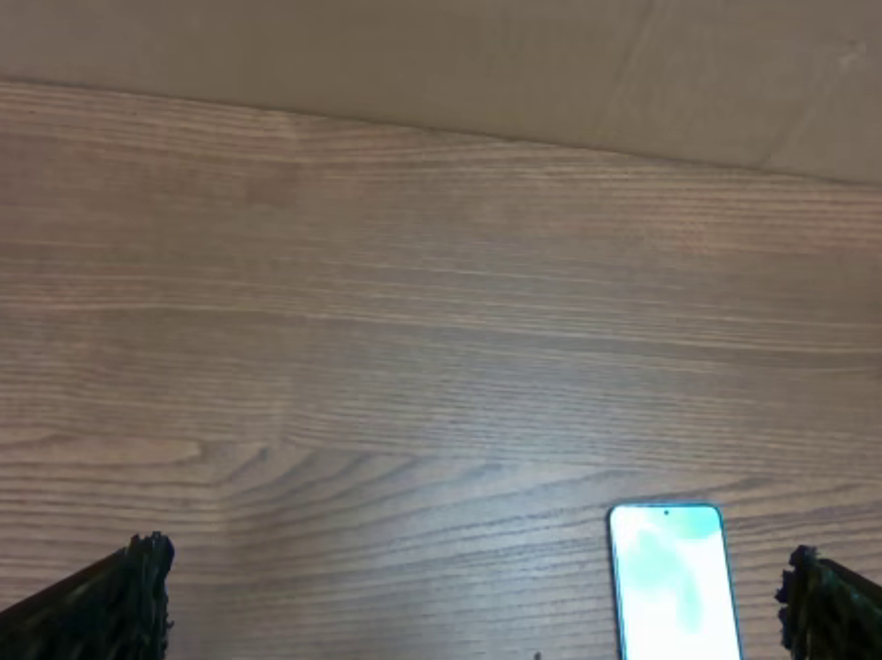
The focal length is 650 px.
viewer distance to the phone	0.402 meters
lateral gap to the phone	right by 0.116 meters
